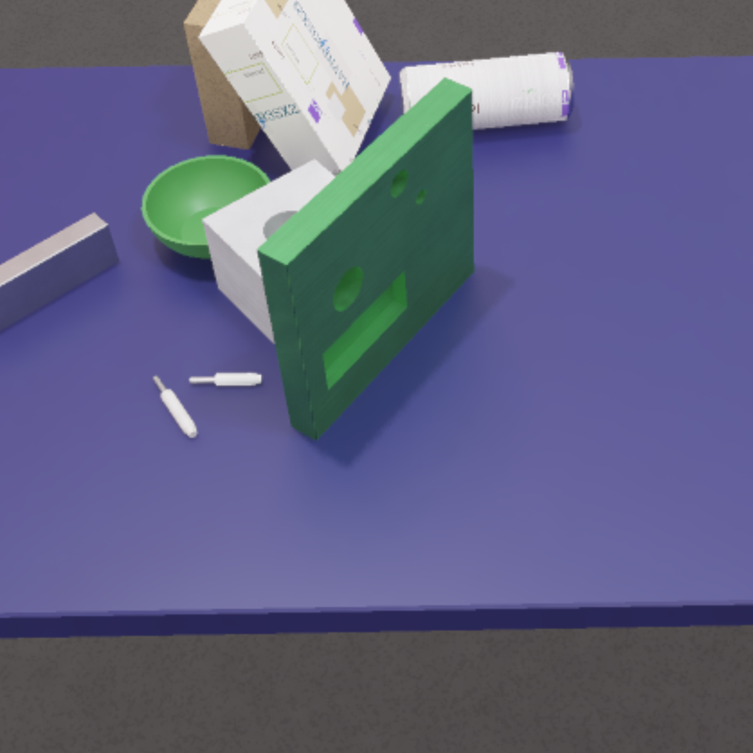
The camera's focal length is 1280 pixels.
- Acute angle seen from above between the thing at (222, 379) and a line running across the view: 2°
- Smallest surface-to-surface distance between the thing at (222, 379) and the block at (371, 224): 4 cm
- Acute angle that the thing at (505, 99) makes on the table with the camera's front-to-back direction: 89°
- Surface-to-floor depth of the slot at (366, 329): 1 cm
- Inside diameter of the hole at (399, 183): 2 cm
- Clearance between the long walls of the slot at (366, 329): 4 cm
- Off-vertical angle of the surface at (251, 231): 90°
